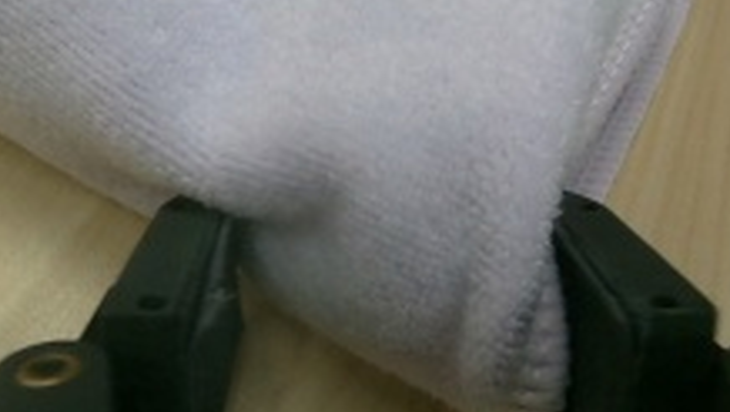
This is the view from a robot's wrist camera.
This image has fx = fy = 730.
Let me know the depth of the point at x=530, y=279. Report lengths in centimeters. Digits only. 8.5
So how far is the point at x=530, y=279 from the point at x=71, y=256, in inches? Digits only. 2.7
